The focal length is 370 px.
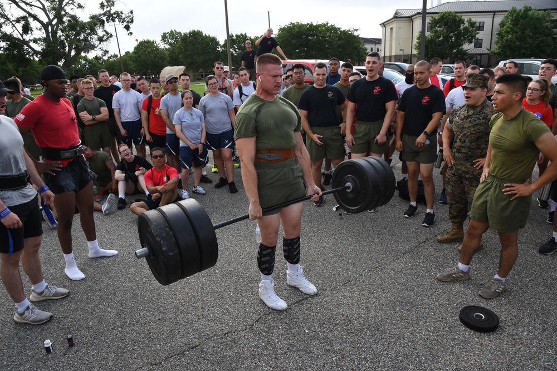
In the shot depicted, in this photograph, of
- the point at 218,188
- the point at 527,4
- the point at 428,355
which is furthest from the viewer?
the point at 527,4

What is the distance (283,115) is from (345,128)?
2795 mm

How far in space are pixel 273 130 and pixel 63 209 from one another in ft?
7.80

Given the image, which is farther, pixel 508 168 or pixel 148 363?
pixel 508 168

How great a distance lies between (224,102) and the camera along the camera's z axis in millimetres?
6715

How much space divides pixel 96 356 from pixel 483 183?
11.3 feet

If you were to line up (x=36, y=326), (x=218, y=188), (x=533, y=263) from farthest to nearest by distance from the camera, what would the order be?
(x=218, y=188) → (x=533, y=263) → (x=36, y=326)

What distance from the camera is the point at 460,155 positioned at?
4.06 meters

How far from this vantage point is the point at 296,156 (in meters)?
3.22

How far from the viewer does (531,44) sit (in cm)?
4469

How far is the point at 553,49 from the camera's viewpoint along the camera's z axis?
47094 millimetres

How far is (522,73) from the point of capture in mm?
16984

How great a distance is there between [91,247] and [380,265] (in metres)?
3.20

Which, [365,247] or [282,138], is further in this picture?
[365,247]

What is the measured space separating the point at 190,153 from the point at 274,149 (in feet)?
12.7

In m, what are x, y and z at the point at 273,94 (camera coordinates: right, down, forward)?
(-0.04, -0.71, 2.89)

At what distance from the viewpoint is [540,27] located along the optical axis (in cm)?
4438

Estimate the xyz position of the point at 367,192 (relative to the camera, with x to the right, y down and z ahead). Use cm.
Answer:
(78, 6, 329)

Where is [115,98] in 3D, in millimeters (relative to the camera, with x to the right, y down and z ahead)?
(-3233, -1729, 7410)

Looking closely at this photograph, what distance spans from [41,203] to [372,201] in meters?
5.09

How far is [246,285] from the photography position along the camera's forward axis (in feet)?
11.7

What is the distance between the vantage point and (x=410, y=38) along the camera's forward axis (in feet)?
217

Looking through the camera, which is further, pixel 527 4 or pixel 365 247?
pixel 527 4
